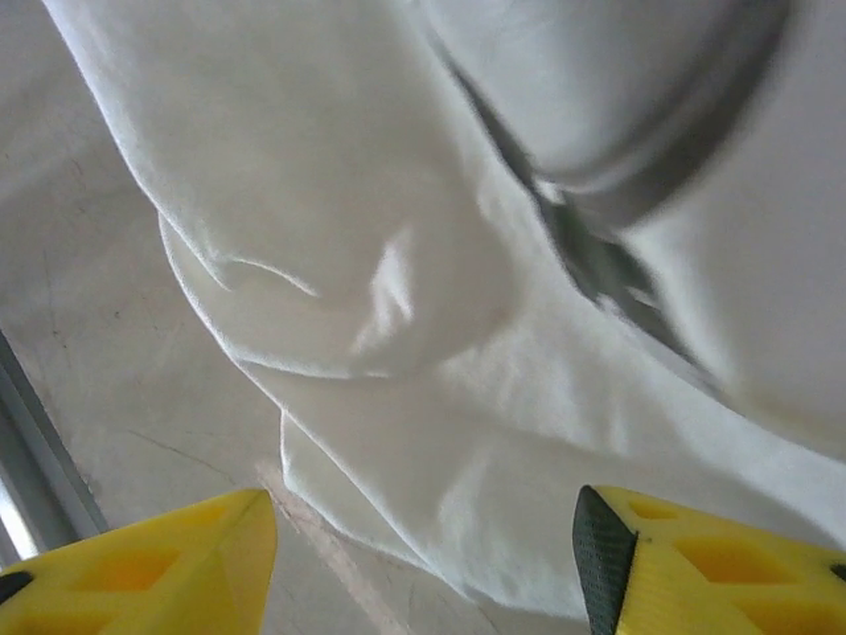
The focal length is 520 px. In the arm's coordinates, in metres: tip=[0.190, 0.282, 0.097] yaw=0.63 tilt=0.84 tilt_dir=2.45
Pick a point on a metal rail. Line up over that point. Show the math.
Metal rail: at (33, 450)
Spot straight below the gripper: (493, 512)
Gap right in the image ≈ -0.208 m
Gap up in the image ≈ 0.027 m
Image right, in the arm's axes = (cos(yaw), sin(yaw)) = (cos(0.63), sin(0.63)) = (0.808, 0.589)
Image up, in the arm's axes = (-sin(yaw), cos(yaw)) = (-0.589, 0.808)
Move = gap right × image right + gap up × image up = -0.208 × (0.808, 0.589) + 0.027 × (-0.589, 0.808) = (-0.184, -0.101) m
New position = tip + move = (0.190, 0.282) + (-0.184, -0.101) = (0.006, 0.181) m
Distance to move = √((-0.184)² + (-0.101)²) = 0.210 m
Lined up to begin with (within 0.02 m)? 0.210 ≥ 0.02, so no
